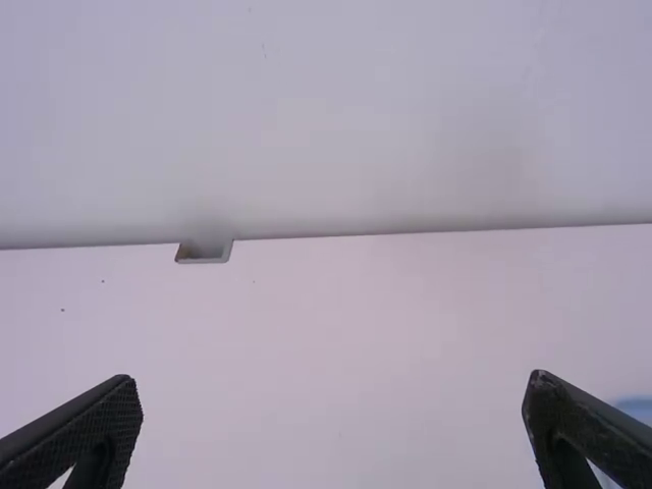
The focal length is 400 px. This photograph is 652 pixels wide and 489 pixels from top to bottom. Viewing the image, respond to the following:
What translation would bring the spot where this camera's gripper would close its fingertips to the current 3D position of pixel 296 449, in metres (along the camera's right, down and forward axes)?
(-0.025, 0.123, 0.218)

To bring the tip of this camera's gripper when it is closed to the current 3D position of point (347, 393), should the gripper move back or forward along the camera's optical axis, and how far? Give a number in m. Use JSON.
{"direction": "forward", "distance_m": 0.241}

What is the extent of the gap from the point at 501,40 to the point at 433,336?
247mm

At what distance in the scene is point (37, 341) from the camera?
1.339ft

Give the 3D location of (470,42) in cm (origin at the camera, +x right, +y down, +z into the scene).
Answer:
(10.8, -15.7, 30.0)

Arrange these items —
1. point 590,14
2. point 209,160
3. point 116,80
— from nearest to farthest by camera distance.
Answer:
point 590,14, point 116,80, point 209,160

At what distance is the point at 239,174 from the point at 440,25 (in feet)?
0.755

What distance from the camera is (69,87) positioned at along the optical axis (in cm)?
34.9

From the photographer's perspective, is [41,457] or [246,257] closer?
[41,457]

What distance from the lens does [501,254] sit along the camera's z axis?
1.342 feet

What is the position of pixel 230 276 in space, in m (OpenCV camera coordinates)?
(-0.105, 0.030, 0.434)

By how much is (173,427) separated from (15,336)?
22.2 centimetres

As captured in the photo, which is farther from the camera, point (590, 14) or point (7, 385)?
point (7, 385)

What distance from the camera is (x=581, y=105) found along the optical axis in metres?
0.333

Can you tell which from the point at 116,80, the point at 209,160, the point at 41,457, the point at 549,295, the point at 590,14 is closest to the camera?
the point at 41,457

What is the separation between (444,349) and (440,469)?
96 millimetres

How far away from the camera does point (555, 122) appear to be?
347mm

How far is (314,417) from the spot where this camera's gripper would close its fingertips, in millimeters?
255

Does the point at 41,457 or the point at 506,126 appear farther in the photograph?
the point at 506,126

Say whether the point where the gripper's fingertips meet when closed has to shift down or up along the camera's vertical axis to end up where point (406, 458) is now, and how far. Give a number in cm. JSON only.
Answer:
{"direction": "down", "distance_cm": 12.3}

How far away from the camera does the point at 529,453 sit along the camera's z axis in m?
0.291

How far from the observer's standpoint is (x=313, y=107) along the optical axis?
1.150 ft

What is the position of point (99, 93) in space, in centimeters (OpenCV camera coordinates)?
(-20.3, -13.9, 35.2)

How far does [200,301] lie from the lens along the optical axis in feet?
1.371

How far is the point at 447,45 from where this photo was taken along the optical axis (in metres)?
0.303

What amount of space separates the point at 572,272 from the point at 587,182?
92 millimetres

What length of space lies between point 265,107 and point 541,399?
12.86 inches
